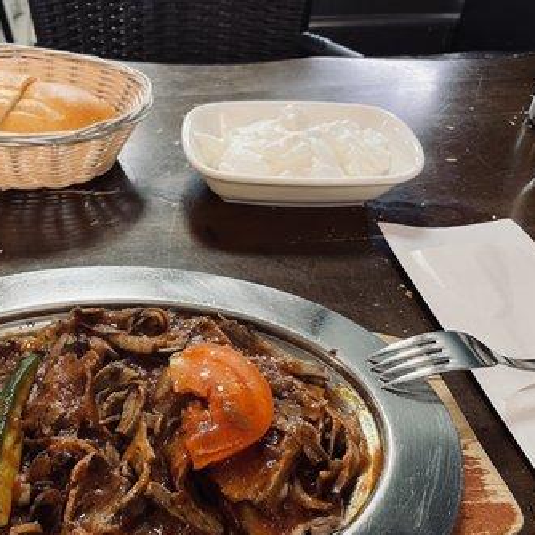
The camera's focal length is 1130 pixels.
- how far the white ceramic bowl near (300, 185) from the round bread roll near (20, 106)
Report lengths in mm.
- That's roughly 190 mm.
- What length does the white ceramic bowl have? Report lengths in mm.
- I'd say 153 mm.
